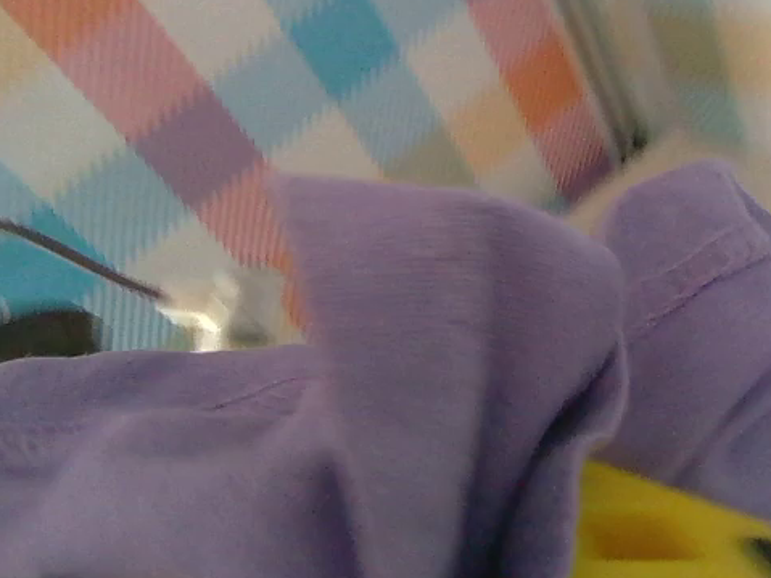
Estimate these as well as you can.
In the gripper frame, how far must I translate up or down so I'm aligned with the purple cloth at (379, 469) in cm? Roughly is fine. Up: 2 cm
